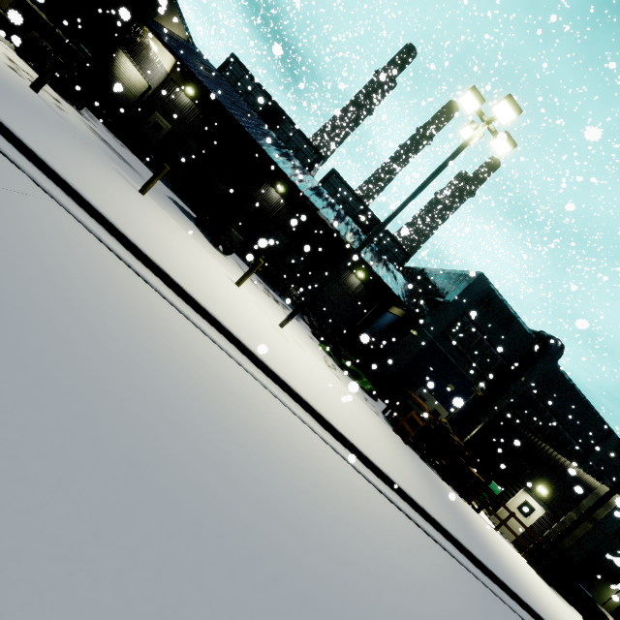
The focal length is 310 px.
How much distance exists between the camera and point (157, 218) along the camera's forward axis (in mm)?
8758

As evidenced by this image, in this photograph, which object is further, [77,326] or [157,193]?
[157,193]

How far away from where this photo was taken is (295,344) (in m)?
10.6

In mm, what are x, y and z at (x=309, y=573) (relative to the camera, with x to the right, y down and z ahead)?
(-5, 2578, 3039)

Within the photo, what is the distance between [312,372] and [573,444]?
24.7m

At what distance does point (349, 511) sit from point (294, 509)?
4.82 feet

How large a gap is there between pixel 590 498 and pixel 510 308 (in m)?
10.5

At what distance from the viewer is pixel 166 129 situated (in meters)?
23.1

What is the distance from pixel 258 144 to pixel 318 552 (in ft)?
64.0

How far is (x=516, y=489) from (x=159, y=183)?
25.4 m

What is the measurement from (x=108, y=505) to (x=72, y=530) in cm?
27

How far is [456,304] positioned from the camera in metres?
19.5

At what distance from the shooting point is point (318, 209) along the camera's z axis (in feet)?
62.6

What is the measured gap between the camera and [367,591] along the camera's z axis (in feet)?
11.6

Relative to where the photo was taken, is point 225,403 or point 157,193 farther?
point 157,193

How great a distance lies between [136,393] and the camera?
3.05 metres

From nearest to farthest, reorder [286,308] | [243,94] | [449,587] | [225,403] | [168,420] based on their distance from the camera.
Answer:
1. [168,420]
2. [225,403]
3. [449,587]
4. [286,308]
5. [243,94]

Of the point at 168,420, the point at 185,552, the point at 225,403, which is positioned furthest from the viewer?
the point at 225,403

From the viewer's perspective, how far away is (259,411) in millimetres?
4930

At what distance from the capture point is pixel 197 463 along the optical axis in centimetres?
297

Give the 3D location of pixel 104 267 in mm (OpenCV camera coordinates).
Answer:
(-3045, -623, 4586)

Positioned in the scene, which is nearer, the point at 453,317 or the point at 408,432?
the point at 408,432

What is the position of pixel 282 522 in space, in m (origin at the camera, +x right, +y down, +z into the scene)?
(-0.29, 2.26, 3.30)
